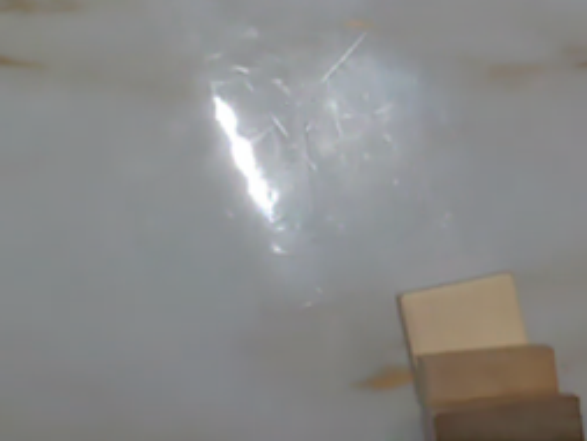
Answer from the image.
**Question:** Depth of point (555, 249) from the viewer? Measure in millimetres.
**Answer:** Roughly 292 millimetres.

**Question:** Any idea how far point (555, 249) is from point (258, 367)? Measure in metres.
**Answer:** Straight line: 0.090 metres.

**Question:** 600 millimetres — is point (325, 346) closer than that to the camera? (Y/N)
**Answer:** Y

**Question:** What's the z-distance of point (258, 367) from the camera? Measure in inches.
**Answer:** Somewhere near 11.6 inches.

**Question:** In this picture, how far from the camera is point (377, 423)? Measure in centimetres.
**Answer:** It's about 29.1 centimetres away.

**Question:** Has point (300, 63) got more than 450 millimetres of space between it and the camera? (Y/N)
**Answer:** N

